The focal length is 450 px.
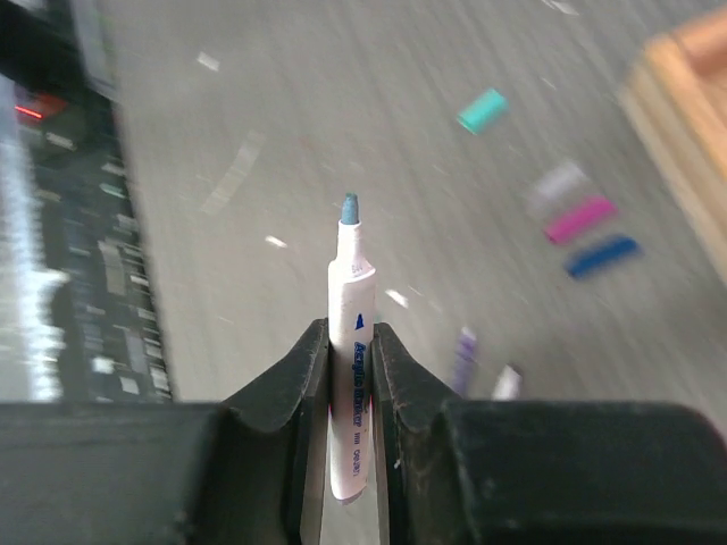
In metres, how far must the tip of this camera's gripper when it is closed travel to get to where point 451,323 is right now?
0.167

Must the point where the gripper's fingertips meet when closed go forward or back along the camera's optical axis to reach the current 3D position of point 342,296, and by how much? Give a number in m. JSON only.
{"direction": "back", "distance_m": 0.035}

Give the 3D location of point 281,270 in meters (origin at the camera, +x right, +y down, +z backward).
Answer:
(-0.059, -0.005, -0.346)

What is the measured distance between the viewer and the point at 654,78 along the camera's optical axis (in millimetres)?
249

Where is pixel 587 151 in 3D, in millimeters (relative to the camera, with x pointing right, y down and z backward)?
(155, -85, -297)

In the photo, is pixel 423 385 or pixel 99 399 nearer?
pixel 423 385

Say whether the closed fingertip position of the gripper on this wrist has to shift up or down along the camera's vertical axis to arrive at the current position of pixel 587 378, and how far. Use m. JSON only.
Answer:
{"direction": "down", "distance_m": 0.045}

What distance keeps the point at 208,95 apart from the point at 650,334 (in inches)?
15.35

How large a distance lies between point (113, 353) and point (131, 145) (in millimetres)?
191

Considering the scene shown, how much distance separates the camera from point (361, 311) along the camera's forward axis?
0.385 ft

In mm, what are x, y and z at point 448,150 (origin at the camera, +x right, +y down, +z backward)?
(66, -93, -325)

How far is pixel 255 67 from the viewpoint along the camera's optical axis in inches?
15.26

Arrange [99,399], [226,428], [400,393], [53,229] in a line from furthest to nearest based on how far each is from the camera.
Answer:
[53,229] > [99,399] > [400,393] > [226,428]

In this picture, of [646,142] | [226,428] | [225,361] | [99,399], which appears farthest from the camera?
[99,399]

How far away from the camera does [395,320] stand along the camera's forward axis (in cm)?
31.4

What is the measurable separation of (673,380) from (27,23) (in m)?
0.583

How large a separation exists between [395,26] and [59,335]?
0.391 meters

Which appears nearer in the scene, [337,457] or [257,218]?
[337,457]

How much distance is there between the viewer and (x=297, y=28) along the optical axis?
0.382 m

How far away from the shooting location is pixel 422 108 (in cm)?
33.6

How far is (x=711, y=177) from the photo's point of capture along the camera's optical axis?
0.236 metres

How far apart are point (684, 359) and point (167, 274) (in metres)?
0.375

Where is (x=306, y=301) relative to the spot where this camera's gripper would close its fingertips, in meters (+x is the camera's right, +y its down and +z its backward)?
(-0.036, 0.000, -0.186)

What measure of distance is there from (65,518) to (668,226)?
0.330m

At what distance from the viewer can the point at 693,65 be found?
256 mm

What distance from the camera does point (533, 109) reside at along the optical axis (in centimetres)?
31.3

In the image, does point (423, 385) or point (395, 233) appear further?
point (395, 233)
